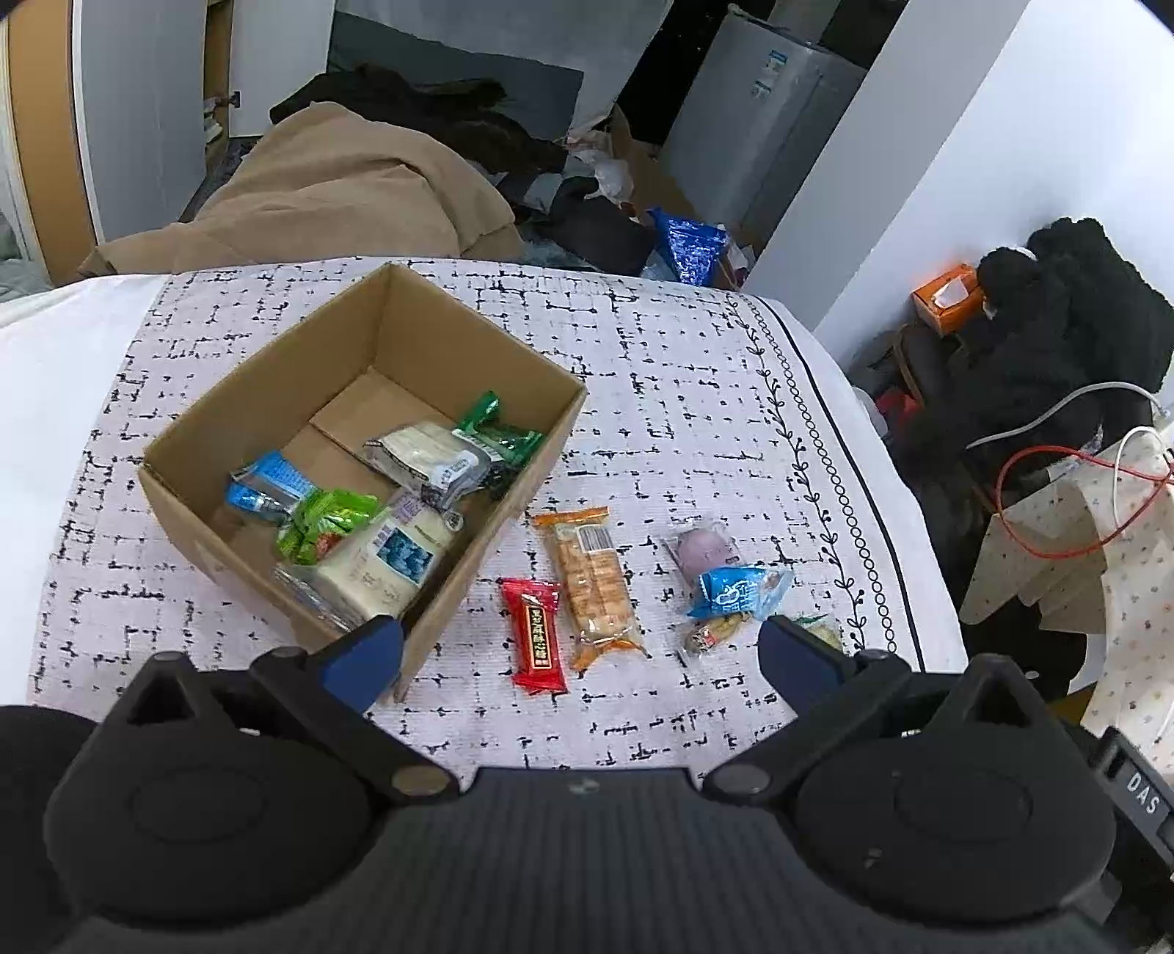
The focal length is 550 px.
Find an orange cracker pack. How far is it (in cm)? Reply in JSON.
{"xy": [591, 577], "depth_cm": 32.3}
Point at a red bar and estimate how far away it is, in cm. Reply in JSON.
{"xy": [536, 644], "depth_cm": 30.0}
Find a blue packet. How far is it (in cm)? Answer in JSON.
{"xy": [738, 593], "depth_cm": 31.7}
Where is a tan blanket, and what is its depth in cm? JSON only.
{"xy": [331, 184], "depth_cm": 57.3}
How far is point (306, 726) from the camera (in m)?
0.07
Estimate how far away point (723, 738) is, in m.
0.31
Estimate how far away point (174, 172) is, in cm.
82.9
